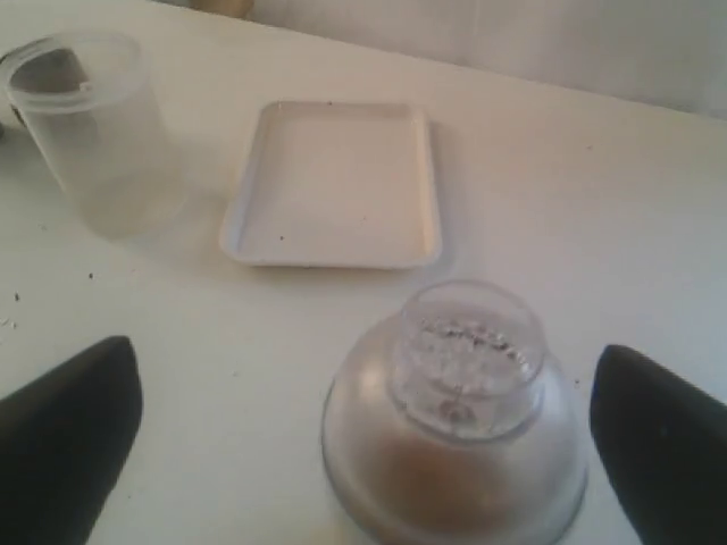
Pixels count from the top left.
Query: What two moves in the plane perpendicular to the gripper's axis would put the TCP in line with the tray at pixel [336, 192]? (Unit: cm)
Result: 2.1 cm to the left / 5.8 cm down
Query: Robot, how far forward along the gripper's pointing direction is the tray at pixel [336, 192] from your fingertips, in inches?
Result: roughly 15.9 in
